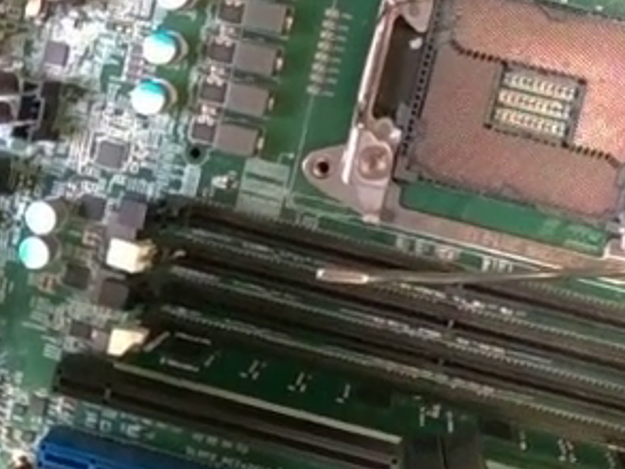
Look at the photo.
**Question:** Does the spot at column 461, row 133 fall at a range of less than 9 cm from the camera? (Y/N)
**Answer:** N

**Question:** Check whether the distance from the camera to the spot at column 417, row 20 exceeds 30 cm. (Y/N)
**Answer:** N

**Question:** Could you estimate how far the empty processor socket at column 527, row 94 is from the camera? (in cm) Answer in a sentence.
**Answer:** Relative to the camera, the empty processor socket at column 527, row 94 sits at a depth of 20 cm.

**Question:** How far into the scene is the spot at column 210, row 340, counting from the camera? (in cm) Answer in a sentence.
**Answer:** The range from the camera to the spot at column 210, row 340 is 22 cm.

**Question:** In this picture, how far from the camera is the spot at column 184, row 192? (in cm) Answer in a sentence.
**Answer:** The z-distance from the camera to the spot at column 184, row 192 is 22 cm.

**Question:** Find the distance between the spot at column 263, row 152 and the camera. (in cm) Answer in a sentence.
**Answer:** Seen from the camera, the spot at column 263, row 152 lies at a depth of 21 cm.

